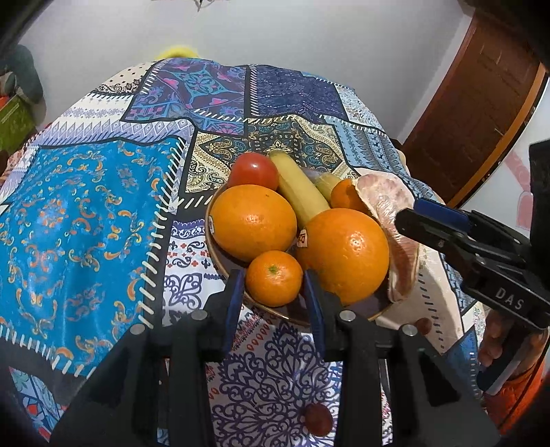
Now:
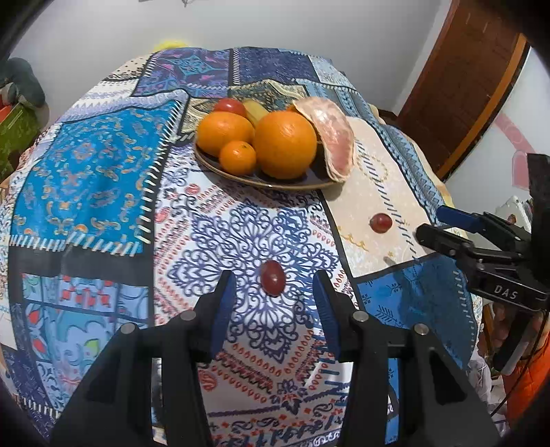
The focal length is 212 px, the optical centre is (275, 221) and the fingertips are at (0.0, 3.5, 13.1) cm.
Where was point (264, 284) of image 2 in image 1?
[309, 427]
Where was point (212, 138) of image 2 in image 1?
[240, 242]
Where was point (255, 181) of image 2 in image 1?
[295, 316]
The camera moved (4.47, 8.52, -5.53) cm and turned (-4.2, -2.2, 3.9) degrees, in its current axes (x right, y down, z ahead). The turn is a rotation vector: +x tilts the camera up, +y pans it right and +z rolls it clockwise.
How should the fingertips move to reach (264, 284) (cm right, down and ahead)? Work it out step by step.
Match in image 1: (309, 427)
Lens distortion: too large to triangulate
Depth by eye ≈ 15.3 cm
Right of the camera ≈ -0.9 cm
Down from the camera ≈ 4.7 cm
From the fingertips = (right, down, depth) - fingertips = (-0.9, 4.7, 15.3) - (0.0, 3.5, 13.1) = (-0.9, 1.2, 2.2) cm
Would the fingertips close on that exact spot? no
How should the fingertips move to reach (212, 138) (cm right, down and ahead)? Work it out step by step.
Match in image 1: (240, 242)
Lens distortion: too large to triangulate
Depth by eye ≈ 18.9 cm
Right of the camera ≈ -6.2 cm
Down from the camera ≈ -8.1 cm
From the fingertips = (right, down, depth) - fingertips = (-6.2, -8.1, 18.9) - (0.0, 3.5, 13.1) = (-6.2, -11.6, 5.8) cm
Would the fingertips close on that exact spot? no
